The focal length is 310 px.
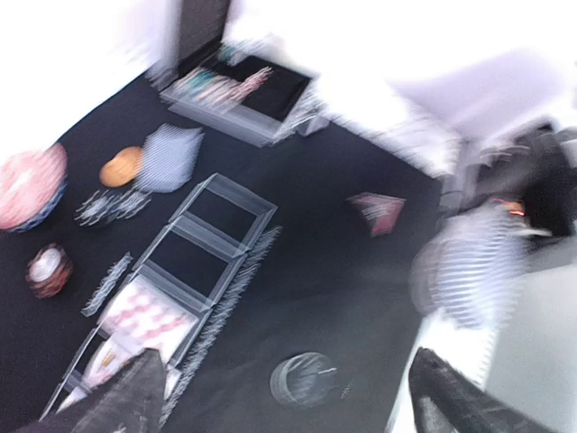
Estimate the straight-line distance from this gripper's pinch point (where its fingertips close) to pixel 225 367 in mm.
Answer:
237

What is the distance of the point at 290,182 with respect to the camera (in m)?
0.435

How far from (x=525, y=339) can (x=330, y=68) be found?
0.670m

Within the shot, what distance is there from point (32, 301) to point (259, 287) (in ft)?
0.915

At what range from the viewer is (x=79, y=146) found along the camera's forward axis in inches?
14.99

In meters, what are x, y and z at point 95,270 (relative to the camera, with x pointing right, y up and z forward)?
(-0.222, -0.067, 0.307)

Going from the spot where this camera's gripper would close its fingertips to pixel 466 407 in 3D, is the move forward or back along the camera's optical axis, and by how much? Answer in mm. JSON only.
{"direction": "back", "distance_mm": 36}

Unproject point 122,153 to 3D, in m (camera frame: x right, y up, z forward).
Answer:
(-0.234, 0.084, 0.392)

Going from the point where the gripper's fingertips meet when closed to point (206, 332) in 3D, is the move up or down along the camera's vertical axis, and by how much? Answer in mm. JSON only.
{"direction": "down", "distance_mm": 77}

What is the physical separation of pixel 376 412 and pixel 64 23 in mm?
761

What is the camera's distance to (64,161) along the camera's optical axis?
362mm

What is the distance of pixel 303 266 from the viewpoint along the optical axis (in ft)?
1.225

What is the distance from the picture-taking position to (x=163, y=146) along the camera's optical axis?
16.06 inches

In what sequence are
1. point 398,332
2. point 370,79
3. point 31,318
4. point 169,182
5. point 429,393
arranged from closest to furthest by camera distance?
1. point 429,393
2. point 31,318
3. point 398,332
4. point 169,182
5. point 370,79

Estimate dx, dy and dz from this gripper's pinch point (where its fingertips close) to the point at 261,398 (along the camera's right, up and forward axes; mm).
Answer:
(-27, -143, 189)

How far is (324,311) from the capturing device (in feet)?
1.145

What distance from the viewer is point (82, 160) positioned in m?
0.372

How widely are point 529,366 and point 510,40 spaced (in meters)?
0.610

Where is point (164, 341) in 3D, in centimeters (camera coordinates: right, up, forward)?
(-12.8, -13.6, 28.9)

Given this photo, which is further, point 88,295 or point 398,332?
point 398,332

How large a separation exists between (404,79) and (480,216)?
0.597m

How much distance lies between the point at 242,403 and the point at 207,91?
0.425 m

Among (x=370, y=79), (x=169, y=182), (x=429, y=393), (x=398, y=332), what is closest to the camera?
(x=429, y=393)

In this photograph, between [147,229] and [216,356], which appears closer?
[216,356]

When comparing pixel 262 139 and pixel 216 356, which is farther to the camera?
pixel 262 139

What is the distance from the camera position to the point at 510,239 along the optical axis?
6.02 inches

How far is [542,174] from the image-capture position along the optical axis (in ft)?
0.508
